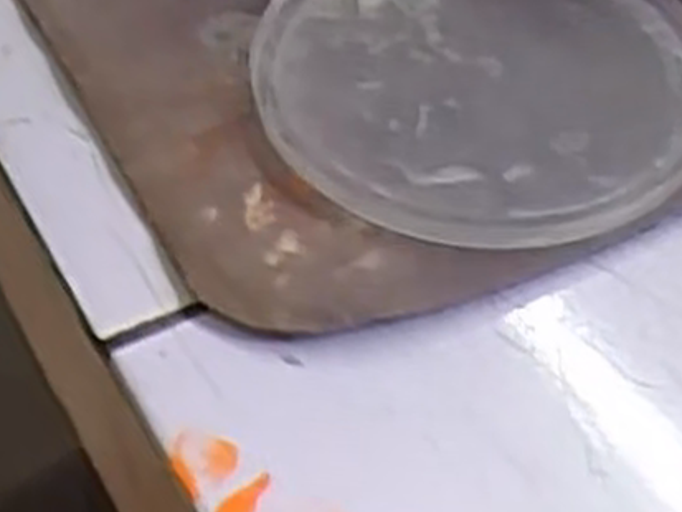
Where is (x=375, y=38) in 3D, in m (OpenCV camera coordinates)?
(0.008, -0.051, 0.306)

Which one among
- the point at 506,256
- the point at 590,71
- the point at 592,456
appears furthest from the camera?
the point at 590,71

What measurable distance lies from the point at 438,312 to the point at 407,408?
0.022 m

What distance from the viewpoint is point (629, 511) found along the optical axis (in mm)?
228

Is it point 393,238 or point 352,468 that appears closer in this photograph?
point 352,468

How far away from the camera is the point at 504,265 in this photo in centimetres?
26.2

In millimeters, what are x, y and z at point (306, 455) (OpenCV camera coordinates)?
(-6, 35, 237)

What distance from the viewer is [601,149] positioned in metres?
0.275

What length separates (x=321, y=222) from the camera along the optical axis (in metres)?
0.270

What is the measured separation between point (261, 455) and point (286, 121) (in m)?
0.079

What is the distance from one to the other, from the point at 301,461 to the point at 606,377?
60 mm

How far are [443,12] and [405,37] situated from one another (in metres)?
0.012

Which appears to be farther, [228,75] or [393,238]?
[228,75]

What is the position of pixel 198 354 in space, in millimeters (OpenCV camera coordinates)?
(-27, 18, 253)

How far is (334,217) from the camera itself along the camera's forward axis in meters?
0.271

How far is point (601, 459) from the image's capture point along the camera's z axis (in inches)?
9.23

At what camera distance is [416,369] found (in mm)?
248

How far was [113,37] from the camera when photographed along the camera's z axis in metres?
0.311

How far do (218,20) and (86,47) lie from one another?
3.2 centimetres

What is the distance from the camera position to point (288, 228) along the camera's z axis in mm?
268

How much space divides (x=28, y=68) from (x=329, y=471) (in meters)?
0.129

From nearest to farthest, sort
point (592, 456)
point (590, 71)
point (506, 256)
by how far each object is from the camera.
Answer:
point (592, 456) → point (506, 256) → point (590, 71)
